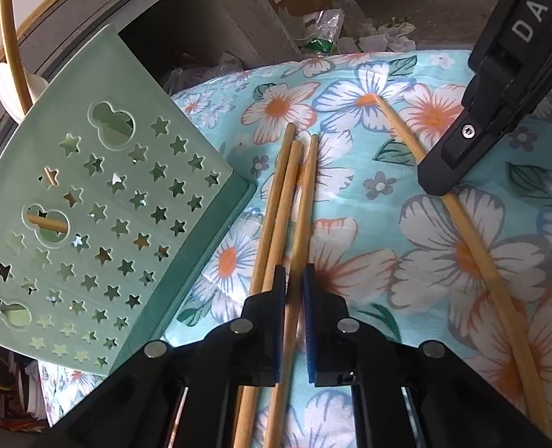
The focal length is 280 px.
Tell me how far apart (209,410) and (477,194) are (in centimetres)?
12.9

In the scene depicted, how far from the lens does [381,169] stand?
0.137m

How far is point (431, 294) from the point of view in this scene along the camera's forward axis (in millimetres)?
95

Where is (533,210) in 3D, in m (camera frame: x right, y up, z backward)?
(0.109, 0.003, -0.080)

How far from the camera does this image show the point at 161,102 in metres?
0.125

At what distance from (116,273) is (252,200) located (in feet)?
0.324

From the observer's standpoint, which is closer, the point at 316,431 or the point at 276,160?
the point at 316,431

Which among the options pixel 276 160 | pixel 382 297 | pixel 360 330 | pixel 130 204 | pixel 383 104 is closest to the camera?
pixel 360 330

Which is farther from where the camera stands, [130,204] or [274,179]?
[274,179]

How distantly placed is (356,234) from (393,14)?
178.8cm

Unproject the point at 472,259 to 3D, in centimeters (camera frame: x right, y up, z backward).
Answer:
(8.0, -1.6, -9.2)

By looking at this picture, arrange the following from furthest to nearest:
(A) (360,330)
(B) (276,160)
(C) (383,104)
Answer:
(B) (276,160), (C) (383,104), (A) (360,330)

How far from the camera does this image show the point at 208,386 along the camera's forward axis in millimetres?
59

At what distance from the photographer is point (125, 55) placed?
0.099 m

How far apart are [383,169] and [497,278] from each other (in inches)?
3.20

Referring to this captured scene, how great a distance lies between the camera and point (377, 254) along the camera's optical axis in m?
0.117

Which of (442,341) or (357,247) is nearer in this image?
(442,341)

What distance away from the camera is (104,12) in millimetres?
264

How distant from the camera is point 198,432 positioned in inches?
1.78

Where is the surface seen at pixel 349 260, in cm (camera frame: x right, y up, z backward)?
(3.4, -1.7, -12.3)

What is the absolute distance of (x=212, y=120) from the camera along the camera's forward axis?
24.5 centimetres

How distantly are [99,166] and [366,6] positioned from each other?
2.118 m

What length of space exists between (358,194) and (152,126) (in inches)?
4.43
